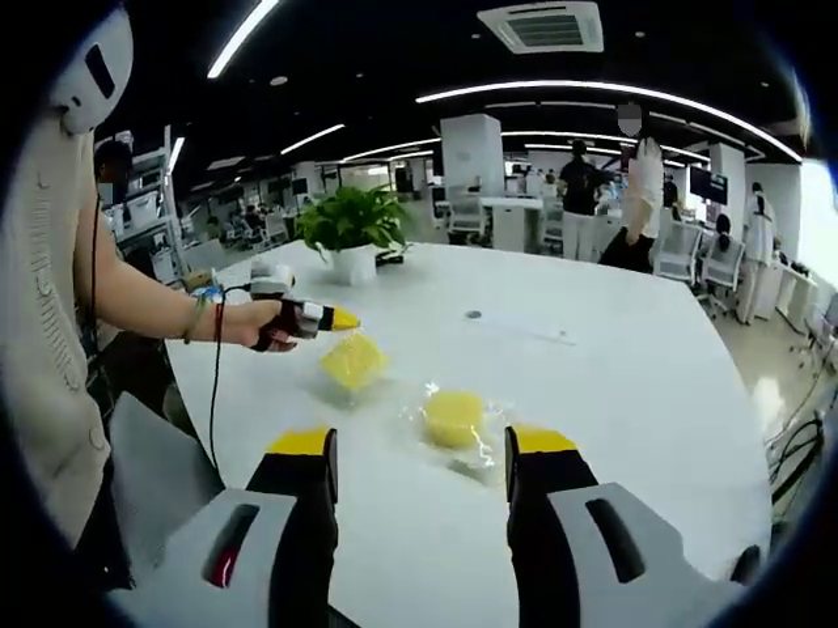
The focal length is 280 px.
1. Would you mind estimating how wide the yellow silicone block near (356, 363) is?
Close to 3.2 inches.
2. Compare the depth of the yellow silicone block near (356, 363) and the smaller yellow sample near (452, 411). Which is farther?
That would be the yellow silicone block.
